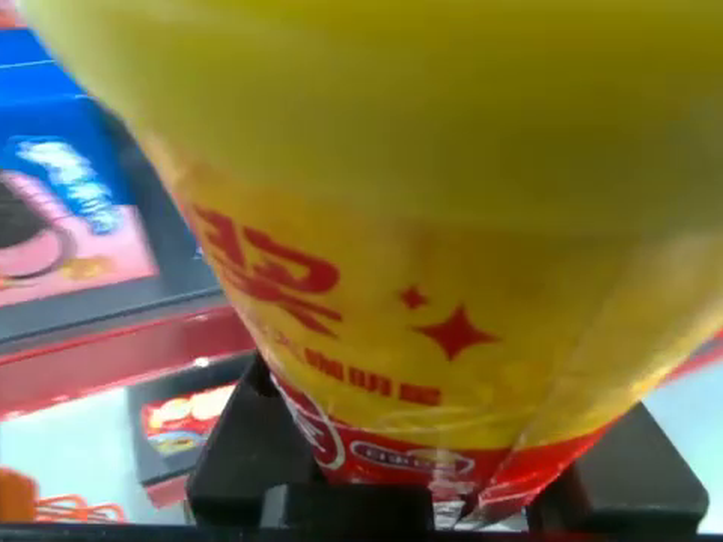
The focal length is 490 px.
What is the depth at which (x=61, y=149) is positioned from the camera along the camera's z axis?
0.189m

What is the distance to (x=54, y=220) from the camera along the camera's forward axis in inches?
8.36

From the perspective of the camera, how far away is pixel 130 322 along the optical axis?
266 millimetres

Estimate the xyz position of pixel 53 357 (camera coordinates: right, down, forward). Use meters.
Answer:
(-0.157, 0.044, 0.256)

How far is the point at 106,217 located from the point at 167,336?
0.081 metres

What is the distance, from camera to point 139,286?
0.262m

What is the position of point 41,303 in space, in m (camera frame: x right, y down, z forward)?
(-0.158, 0.016, 0.248)

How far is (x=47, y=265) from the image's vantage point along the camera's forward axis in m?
0.231

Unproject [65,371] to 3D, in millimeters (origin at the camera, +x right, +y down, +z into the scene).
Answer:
(-153, 52, 259)

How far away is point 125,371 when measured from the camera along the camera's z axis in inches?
10.68

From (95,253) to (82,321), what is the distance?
0.145ft

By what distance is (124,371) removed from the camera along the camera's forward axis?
271 mm

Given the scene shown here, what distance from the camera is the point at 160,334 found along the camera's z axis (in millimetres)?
273

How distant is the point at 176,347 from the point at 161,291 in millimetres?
34

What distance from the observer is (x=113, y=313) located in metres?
0.261

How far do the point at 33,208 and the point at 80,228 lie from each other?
0.78 inches
